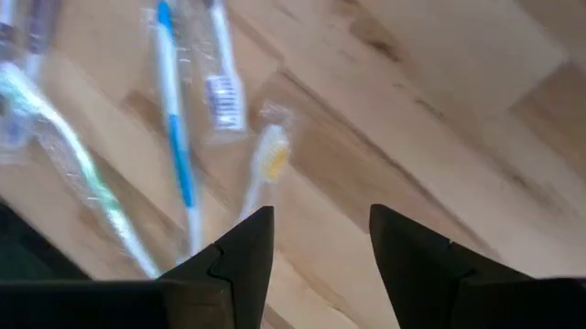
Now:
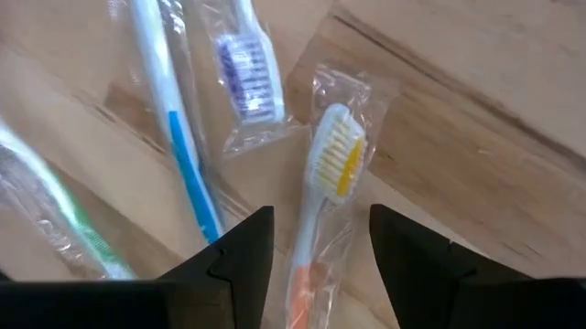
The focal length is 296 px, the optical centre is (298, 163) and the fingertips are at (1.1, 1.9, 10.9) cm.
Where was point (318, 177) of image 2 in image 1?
[258, 166]
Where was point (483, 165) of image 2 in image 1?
[357, 169]
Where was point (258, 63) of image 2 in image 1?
[232, 95]
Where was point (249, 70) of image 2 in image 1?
[226, 98]
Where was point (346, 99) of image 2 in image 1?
[281, 122]
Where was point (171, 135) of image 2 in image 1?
[170, 129]
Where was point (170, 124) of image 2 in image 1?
[170, 122]
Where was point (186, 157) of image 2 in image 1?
[179, 145]
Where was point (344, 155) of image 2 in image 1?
[274, 155]
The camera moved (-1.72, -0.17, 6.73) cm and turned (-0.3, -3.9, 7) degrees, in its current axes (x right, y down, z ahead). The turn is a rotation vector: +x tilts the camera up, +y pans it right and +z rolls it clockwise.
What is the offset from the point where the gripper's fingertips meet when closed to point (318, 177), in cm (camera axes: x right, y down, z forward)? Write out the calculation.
Same point in image 1: (258, 166)
Lens distortion: small
Without the rotation = (258, 166) rotated by (0.3, 3.9, -7) degrees = (279, 168)
Shift in x = 279 - 318 = -39 px
Pixels from centre = 279 - 298 = -19 px
Depth = (focal length * move right - pixels from centre * move ahead) / shift = (296 * (-1.72) - (-19) * 6.73) / (-39) = (-509.12 - (-127.87)) / (-39) = -381.25 / (-39) = 9.8 cm
Right of the camera = (x - centre x) * depth / focal length = (318 - 298) * 9.8 / 296 = 0.7 cm
Down from the camera = (y - centre y) * depth / focal length = (177 - 163) * 9.8 / 296 = 0.5 cm
From the fingertips = (right, down, depth) - fingertips = (0.7, 0.5, 9.8) - (1.1, 1.9, 10.9) = (-0.4, -1.4, -1.1) cm
Between the fingers? maybe
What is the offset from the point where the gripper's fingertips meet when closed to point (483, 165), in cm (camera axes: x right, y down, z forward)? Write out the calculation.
Same point in image 1: (357, 169)
Lens distortion: small
Without the rotation = (357, 169) rotated by (0.3, 3.9, -7) degrees = (378, 159)
Shift in x = 378 - 483 = -105 px
Pixels from centre = 378 - 298 = 80 px
Depth = (focal length * move right - pixels from centre * move ahead) / shift = (296 * (-1.72) - 80 * 6.73) / (-105) = (-509.12 - 538.4) / (-105) = -1047.52 / (-105) = 10.0 cm
Right of the camera = (x - centre x) * depth / focal length = (483 - 298) * 10.0 / 296 = 6.2 cm
Down from the camera = (y - centre y) * depth / focal length = (165 - 163) * 10.0 / 296 = 0.1 cm
From the fingertips = (right, down, depth) - fingertips = (6.2, 0.1, 10.0) - (1.1, 1.9, 10.9) = (5.1, -1.8, -0.9) cm
Between the fingers? no
